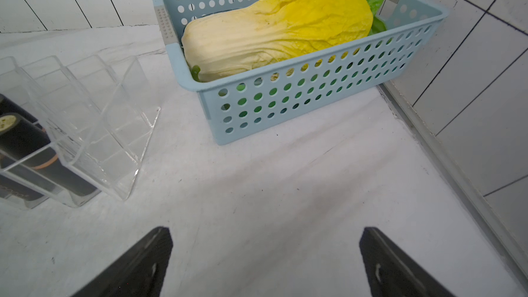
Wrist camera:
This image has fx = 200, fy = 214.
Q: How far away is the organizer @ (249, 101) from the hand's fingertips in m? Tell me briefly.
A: The gap is 0.106 metres.
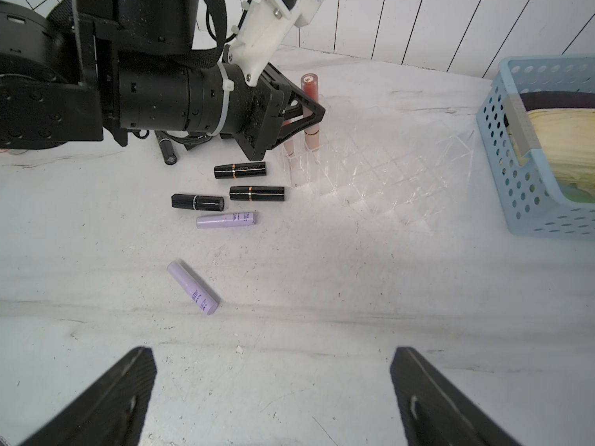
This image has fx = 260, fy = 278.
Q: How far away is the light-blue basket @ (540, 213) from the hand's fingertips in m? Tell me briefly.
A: The gap is 0.336 metres.
